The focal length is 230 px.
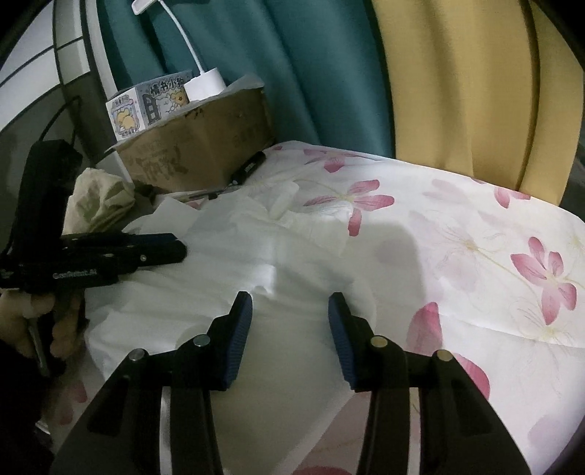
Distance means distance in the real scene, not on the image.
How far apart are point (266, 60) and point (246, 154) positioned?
0.524ft

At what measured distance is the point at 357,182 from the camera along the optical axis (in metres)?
0.252

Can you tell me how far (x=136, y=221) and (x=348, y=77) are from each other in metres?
0.305

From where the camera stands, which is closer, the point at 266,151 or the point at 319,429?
the point at 319,429

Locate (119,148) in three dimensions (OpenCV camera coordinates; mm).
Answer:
(-326, -175, 305)

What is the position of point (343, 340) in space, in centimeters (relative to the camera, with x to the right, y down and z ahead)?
(2.1, 4.0, 8.1)

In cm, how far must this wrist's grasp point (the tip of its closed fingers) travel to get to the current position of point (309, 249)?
3.4

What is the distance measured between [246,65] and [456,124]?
13.41 inches

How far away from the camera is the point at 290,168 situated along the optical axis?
30.8 centimetres

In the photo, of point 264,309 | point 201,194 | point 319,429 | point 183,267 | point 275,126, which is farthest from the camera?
point 275,126

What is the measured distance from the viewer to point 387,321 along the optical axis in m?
0.122

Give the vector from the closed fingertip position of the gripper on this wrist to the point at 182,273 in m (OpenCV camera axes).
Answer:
(-0.078, -0.014, 0.016)

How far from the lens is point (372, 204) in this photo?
215 millimetres

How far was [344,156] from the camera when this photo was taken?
0.302m

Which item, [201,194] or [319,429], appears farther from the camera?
[201,194]

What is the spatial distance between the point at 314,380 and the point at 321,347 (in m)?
0.018

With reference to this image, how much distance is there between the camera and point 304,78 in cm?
25.2

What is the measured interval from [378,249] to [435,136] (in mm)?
180

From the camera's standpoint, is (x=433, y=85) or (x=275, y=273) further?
(x=433, y=85)

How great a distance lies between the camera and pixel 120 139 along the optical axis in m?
0.327

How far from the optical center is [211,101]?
0.798 ft

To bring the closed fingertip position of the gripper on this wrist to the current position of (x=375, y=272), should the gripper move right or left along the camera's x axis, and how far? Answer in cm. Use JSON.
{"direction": "right", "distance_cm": 6.0}

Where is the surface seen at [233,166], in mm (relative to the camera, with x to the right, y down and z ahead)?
(-87, -114, 317)

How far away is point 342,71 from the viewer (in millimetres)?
219

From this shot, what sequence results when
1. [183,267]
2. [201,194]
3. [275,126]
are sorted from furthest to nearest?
[275,126] > [201,194] > [183,267]

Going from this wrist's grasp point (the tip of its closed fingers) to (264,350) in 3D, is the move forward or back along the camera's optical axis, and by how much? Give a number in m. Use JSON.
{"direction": "back", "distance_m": 0.025}

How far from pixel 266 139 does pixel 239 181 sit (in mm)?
130
